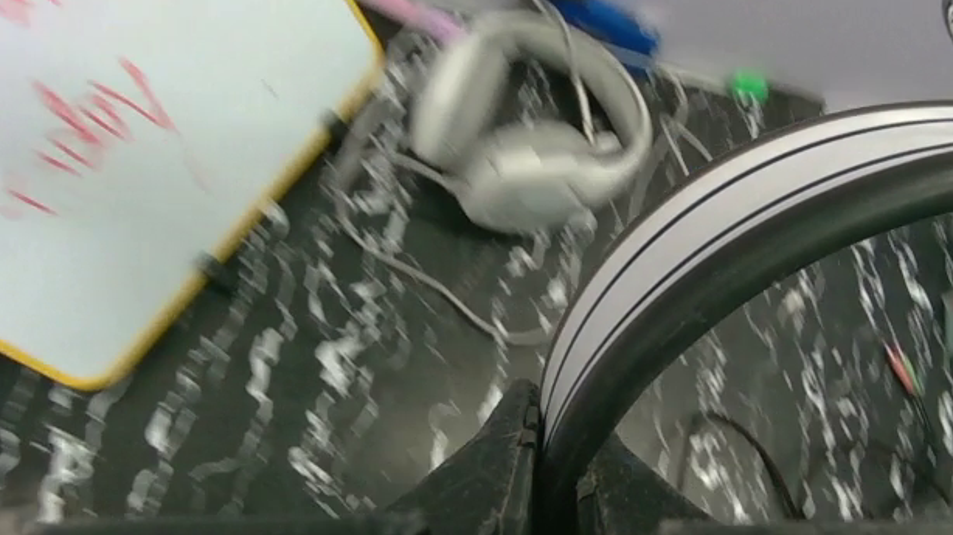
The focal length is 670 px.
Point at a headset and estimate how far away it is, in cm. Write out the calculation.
Location: (534, 171)
Endpoints: (453, 43), (603, 202)
Apparent size = √((603 − 453)² + (202 − 43)²) = 219 px
Actual size ≈ 16.8 cm
Depth = focal length × actual size / apparent size = 670 × 16.8 / 219 = 51.4 cm
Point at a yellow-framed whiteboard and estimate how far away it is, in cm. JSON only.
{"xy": [140, 67], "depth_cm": 42.0}
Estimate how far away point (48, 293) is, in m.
0.413
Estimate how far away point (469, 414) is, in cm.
53.1
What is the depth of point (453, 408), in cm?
53.0
